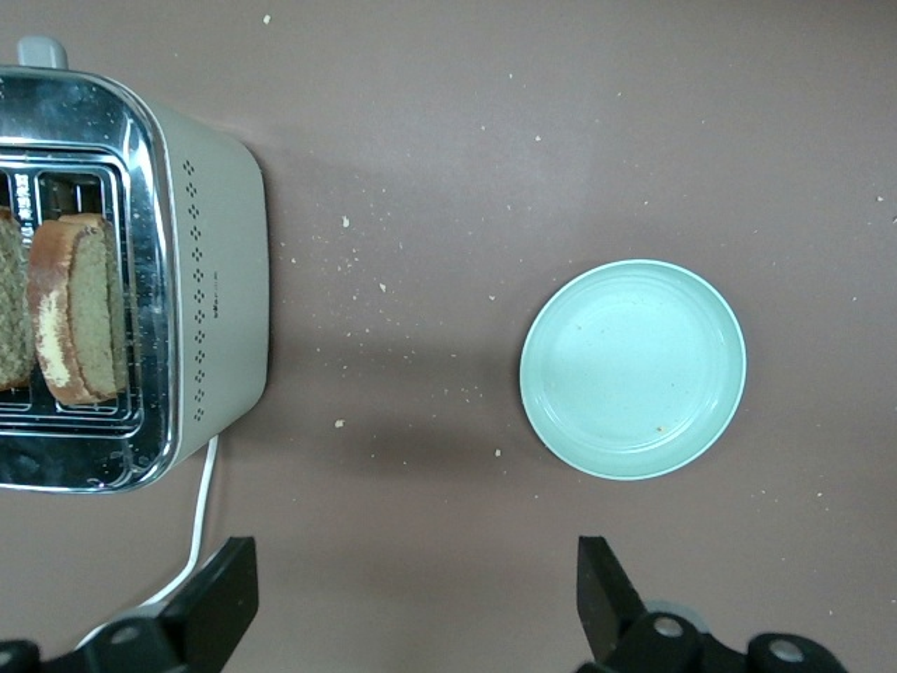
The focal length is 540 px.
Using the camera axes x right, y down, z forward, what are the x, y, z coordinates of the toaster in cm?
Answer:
-19.8, -10.7, 29.3
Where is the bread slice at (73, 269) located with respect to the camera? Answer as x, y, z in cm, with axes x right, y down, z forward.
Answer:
-18.9, -3.6, 26.8
